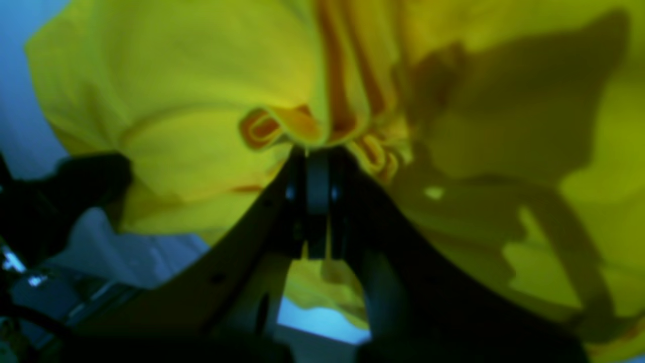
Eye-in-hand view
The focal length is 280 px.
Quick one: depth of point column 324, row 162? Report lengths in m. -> ~0.097 m
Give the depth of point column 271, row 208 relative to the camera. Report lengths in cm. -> ~8.0 cm
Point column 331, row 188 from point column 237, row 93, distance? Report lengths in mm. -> ~81 mm
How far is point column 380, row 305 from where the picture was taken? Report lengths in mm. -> ~71 mm
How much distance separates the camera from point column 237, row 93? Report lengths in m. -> ~0.141 m
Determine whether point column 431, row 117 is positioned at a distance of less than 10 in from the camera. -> yes
